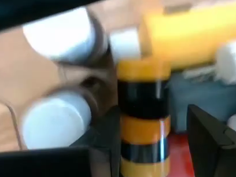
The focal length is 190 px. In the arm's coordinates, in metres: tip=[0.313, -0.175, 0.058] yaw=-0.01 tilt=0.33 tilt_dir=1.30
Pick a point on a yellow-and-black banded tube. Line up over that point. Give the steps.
Yellow-and-black banded tube: pixel (142, 113)
Spot straight below the gripper: (152, 115)
Error right in the image ≈ -0.007 m
Error up in the image ≈ 0.003 m
Image right, in the arm's axes = (cos(yaw), sin(yaw)) = (cos(-0.01), sin(-0.01)) = (1.000, -0.010)
Image up, in the arm's axes = (-sin(yaw), cos(yaw)) = (0.010, 1.000)
Move = error right · image right + error up · image up = -0.007 · (1.000, -0.010) + 0.003 · (0.010, 1.000) = (-0.007, 0.003) m
New position = tip + move = (0.313, -0.175) + (-0.007, 0.003) = (0.306, -0.172) m
Length of the move = √((-0.007)² + 0.003²) = 0.008 m
Lined up already (within 0.02 m)? 0.008 < 0.02, so yes
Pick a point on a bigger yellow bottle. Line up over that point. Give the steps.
Bigger yellow bottle: pixel (226, 17)
Spot straight below the gripper: (152, 115)
Error right in the image ≈ 0.048 m
Error up in the image ≈ 0.060 m
Image right, in the arm's axes = (cos(yaw), sin(yaw)) = (cos(-0.01), sin(-0.01)) = (1.000, -0.010)
Image up, in the arm's axes = (-sin(yaw), cos(yaw)) = (0.010, 1.000)
Move = error right · image right + error up · image up = 0.048 · (1.000, -0.010) + 0.060 · (0.010, 1.000) = (0.049, 0.060) m
New position = tip + move = (0.313, -0.175) + (0.049, 0.060) = (0.362, -0.115) m
Length of the move = √(0.049² + 0.060²) = 0.077 m
Lined up already (within 0.02 m)? 0.077 ≥ 0.02, so no
